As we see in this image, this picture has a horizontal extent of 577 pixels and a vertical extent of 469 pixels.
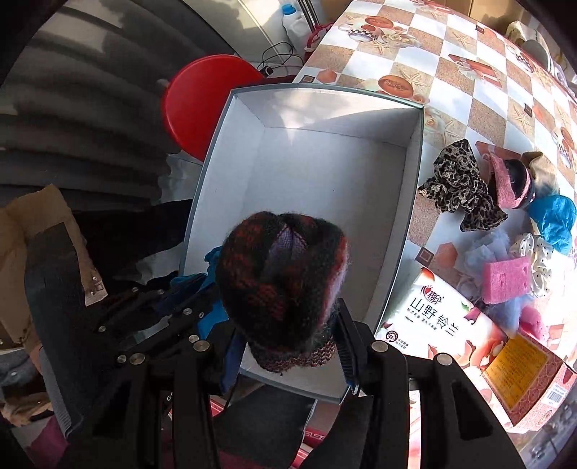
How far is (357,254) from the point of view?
25.7cm

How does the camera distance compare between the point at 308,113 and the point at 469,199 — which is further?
the point at 308,113

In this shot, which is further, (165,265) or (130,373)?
(165,265)

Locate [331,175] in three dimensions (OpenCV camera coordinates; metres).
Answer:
(0.052, -0.089, 0.264)

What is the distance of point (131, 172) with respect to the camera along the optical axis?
0.821 metres

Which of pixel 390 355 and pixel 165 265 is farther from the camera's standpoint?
pixel 165 265

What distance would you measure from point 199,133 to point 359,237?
19.65 inches

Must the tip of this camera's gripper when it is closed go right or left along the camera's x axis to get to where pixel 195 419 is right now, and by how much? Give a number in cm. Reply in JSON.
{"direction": "left", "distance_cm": 2.7}

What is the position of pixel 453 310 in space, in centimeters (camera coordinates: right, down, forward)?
(15.8, 6.2, 16.8)

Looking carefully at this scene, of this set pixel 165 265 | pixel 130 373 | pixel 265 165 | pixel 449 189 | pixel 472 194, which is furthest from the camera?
pixel 165 265

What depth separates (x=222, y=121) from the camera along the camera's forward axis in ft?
0.688

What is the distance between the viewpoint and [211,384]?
0.061 metres

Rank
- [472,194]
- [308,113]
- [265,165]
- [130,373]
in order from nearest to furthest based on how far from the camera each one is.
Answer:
[130,373] < [472,194] < [308,113] < [265,165]

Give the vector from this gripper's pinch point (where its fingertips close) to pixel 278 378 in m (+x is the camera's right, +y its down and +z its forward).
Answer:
(-0.013, 0.094, 0.063)

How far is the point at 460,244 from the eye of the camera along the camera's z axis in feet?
0.711

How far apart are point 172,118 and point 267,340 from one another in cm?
57.2

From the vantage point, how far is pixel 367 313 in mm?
247

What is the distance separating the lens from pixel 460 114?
0.660 feet

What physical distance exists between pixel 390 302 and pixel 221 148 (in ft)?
0.804

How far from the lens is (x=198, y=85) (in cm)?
42.5

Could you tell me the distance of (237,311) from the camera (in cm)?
7.3

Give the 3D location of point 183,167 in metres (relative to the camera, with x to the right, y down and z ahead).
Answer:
(-0.592, -0.435, 1.080)

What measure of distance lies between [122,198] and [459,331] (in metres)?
1.241

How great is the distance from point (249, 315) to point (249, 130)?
260 millimetres

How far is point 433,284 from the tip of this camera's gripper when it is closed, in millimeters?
141

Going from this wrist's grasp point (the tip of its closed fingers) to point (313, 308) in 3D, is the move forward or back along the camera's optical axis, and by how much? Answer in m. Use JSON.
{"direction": "back", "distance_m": 0.060}

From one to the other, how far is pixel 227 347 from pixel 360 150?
0.856ft
